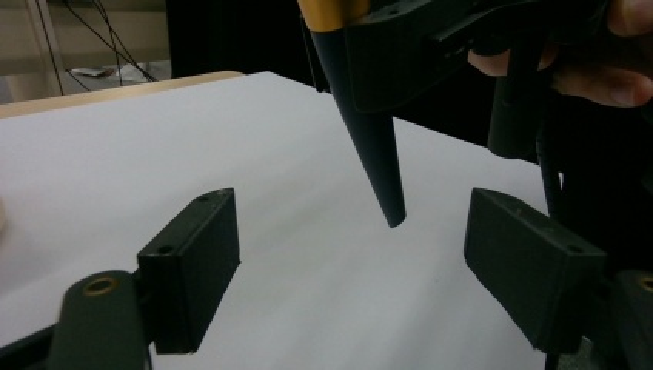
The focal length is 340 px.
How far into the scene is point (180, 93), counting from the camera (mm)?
471 mm
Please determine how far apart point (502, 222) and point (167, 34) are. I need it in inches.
78.3 in
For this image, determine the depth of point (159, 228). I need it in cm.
24.2 cm
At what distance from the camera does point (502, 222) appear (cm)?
8.4 cm
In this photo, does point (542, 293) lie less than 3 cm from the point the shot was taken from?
no
